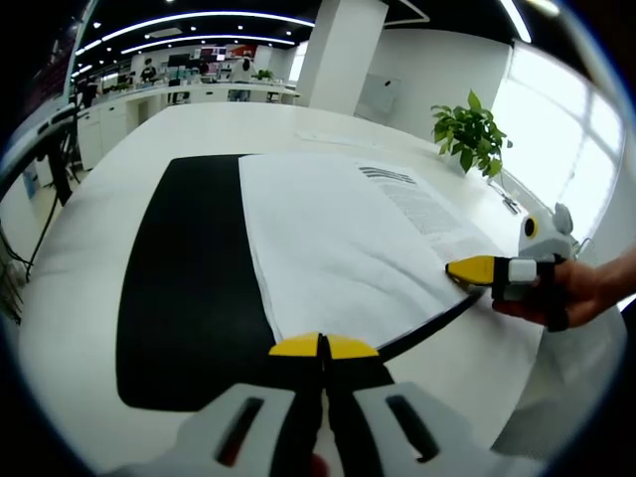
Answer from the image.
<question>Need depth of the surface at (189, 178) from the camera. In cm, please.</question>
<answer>22.0</answer>
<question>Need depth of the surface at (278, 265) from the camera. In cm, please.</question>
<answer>15.5</answer>
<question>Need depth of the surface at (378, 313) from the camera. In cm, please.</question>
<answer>14.1</answer>
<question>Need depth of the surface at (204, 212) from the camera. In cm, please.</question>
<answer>18.2</answer>
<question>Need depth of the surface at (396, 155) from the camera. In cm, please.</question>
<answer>54.1</answer>
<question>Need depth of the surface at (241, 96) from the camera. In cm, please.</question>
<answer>345.1</answer>
